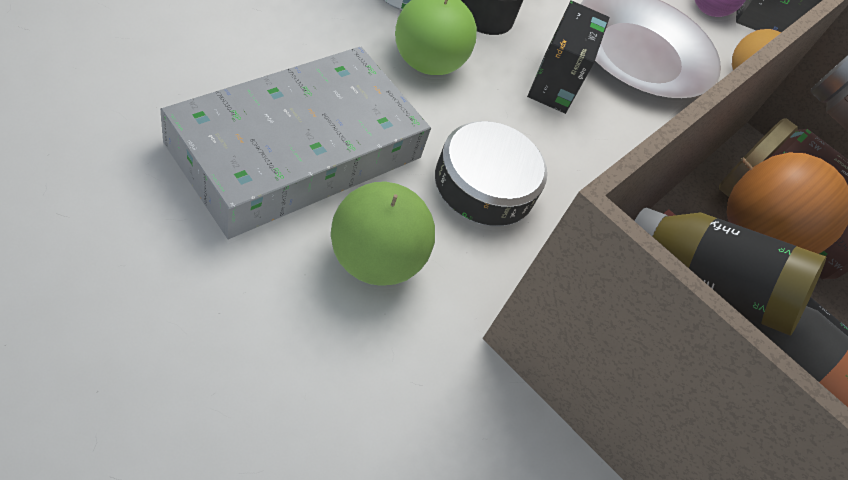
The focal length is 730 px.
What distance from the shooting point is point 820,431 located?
1.127 ft

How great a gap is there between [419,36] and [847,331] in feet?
1.281

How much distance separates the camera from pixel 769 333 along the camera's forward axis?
417 millimetres

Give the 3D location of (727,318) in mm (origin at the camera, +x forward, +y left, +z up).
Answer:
(352, -147, -38)

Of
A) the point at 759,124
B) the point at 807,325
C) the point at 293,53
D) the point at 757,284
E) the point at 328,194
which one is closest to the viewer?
the point at 757,284

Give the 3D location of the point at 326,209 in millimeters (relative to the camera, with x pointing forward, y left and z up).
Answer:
(543, 73, 23)

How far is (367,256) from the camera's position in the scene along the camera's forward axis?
0.471 m

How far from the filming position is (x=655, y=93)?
68.2 centimetres

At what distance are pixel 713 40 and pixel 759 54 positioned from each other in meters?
0.328

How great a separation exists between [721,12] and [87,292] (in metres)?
0.685

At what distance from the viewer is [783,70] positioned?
1.977 ft

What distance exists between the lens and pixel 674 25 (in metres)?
0.765

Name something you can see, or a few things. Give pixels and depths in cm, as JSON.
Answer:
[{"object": "can", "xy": [490, 173], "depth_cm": 55.4}, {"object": "box", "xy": [569, 57], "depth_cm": 61.9}]

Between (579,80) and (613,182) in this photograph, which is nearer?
(613,182)

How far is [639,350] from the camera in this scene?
40.4 centimetres

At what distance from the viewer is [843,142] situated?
660 millimetres

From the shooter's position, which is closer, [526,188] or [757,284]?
[757,284]

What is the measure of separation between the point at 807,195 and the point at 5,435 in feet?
1.654
